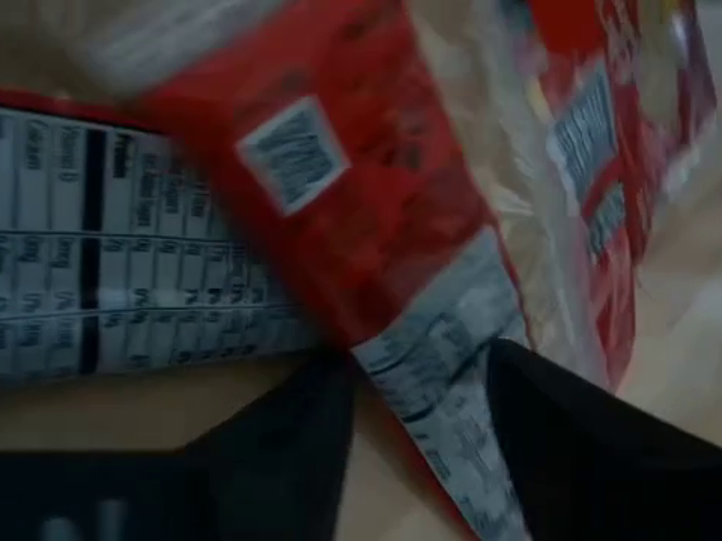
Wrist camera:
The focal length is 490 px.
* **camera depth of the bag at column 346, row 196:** 0.080 metres
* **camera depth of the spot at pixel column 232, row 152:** 0.070 metres
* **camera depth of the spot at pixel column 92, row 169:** 0.066 metres
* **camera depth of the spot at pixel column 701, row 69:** 0.204 metres
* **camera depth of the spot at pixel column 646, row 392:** 0.216 metres
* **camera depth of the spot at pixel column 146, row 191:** 0.071 metres
